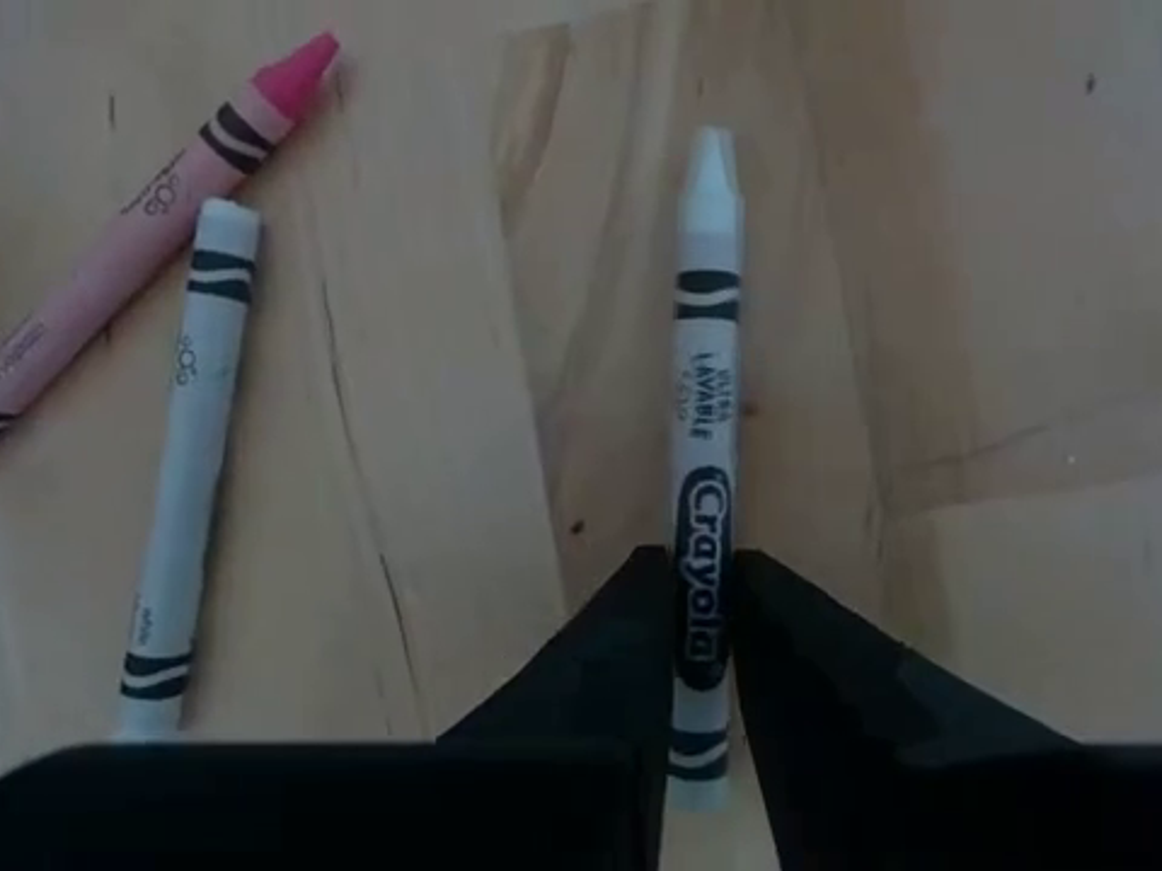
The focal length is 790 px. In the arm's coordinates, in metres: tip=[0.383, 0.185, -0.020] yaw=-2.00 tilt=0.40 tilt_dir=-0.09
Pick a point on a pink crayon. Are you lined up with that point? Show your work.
Pink crayon: at (119, 243)
Spot straight below the gripper: (711, 575)
Offset right in the picture ≈ -0.090 m
Offset up in the picture ≈ 0.049 m
Picture right, in the arm's axes = (cos(yaw), sin(yaw)) = (cos(-2.00), sin(-2.00)) = (-0.416, -0.909)
Picture up, in the arm's axes = (-sin(yaw), cos(yaw)) = (0.909, -0.416)
Move = offset right × picture right + offset up × picture up = -0.090 × (-0.416, -0.909) + 0.049 × (0.909, -0.416) = (0.082, 0.061) m
Goal = tip + move = (0.383, 0.185) + (0.082, 0.061) = (0.465, 0.246) m
Length of the move = √(0.082² + 0.061²) = 0.102 m
Lined up (within 0.02 m)? 0.102 ≥ 0.02, so no
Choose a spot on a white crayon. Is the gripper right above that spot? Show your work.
White crayon: at (700, 364)
Spot straight below the gripper: (711, 575)
Offset right in the picture ≈ -0.001 m
Offset up in the picture ≈ 0.029 m
Picture right, in the arm's axes = (cos(yaw), sin(yaw)) = (cos(-2.00), sin(-2.00)) = (-0.416, -0.909)
Picture up, in the arm's axes = (-sin(yaw), cos(yaw)) = (0.909, -0.416)
Move = offset right × picture right + offset up × picture up = -0.001 × (-0.416, -0.909) + 0.029 × (0.909, -0.416) = (0.027, -0.011) m
Goal = tip + move = (0.383, 0.185) + (0.027, -0.011) = (0.410, 0.174) m
Length of the move = √(0.027² + (-0.011)²) = 0.029 m
Lined up (within 0.02 m)? 0.029 ≥ 0.02, so no
